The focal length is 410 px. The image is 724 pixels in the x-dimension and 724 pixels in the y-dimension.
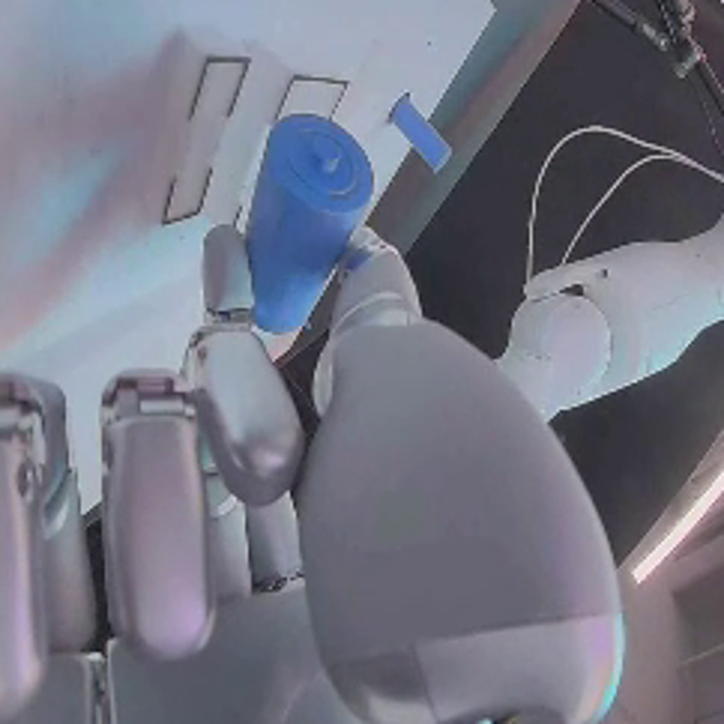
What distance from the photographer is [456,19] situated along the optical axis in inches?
9.29

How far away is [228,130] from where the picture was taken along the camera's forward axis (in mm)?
126

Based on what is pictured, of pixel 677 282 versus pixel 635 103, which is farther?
pixel 635 103

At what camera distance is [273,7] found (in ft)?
0.385

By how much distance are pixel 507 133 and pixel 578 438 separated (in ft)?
2.339

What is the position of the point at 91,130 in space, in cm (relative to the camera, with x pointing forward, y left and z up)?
(9.1, 7.7, 5.4)

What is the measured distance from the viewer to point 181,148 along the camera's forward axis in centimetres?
11.6

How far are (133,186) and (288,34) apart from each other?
75 mm

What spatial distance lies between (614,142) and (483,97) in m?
0.341

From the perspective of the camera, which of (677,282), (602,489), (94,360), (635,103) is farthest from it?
(602,489)

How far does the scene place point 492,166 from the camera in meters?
0.713

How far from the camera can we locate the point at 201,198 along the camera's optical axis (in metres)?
0.141

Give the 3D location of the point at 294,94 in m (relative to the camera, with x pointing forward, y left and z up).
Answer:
(0.133, 0.023, 0.078)

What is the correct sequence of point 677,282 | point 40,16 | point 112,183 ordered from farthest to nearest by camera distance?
point 677,282 > point 112,183 > point 40,16

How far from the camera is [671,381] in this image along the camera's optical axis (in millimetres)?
911

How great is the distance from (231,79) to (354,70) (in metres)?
0.096

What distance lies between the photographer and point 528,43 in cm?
43.5

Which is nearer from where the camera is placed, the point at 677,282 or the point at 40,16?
the point at 40,16

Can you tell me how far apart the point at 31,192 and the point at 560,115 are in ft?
2.537

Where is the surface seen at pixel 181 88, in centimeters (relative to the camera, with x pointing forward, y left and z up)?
(10.5, 5.5, 6.8)

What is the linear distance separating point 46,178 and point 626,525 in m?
1.415

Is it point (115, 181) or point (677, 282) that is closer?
point (115, 181)

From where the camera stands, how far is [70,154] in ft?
0.295
